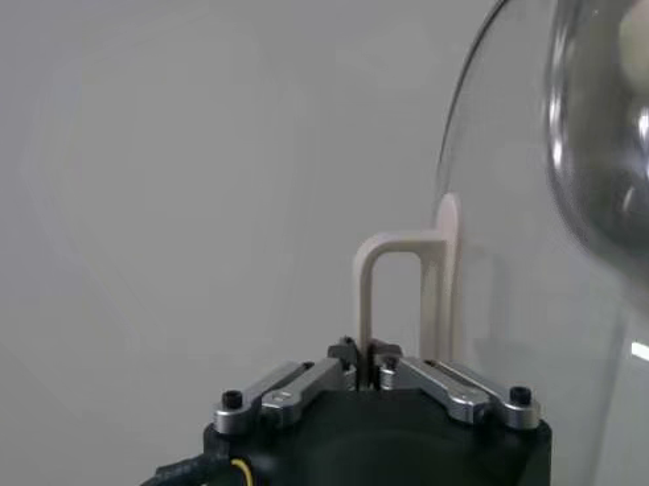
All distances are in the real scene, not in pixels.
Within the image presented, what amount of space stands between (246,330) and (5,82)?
0.43 metres

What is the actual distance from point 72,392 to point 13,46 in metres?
0.45

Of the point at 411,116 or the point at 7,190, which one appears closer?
the point at 411,116

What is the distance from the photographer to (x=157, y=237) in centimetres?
56.4

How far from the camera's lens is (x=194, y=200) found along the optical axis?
0.55 metres

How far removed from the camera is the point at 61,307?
1.929 feet

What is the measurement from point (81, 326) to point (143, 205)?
7.42 inches

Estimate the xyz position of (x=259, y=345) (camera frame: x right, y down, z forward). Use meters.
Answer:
(-0.085, 0.134, 0.572)

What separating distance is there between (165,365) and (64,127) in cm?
33.2

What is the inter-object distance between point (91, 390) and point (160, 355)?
0.11 meters

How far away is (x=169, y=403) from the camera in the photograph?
59.4 centimetres

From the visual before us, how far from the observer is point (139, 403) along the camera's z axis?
597 millimetres

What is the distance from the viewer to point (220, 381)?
0.58 meters

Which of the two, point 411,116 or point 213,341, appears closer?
point 411,116

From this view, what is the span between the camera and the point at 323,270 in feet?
1.80

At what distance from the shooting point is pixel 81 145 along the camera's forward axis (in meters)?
0.56

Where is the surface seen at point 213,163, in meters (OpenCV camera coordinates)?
(-0.137, -0.098, 0.542)

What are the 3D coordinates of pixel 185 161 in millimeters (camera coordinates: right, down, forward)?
(-172, -101, 546)

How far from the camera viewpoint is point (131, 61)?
537 mm

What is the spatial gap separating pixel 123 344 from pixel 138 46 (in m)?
0.38
